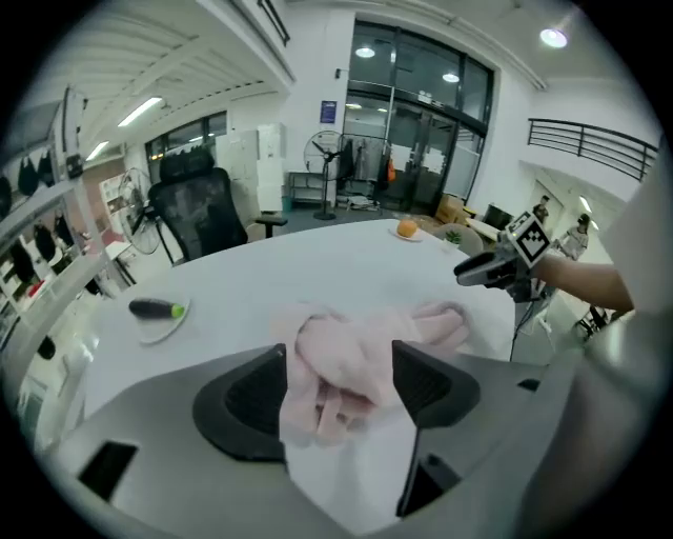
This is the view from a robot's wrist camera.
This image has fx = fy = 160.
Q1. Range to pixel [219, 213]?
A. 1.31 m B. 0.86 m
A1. B

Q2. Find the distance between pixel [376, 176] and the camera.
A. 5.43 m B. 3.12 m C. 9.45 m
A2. B

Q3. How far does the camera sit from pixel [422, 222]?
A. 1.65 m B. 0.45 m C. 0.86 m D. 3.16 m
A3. D

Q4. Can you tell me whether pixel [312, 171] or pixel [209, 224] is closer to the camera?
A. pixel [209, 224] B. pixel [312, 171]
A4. A

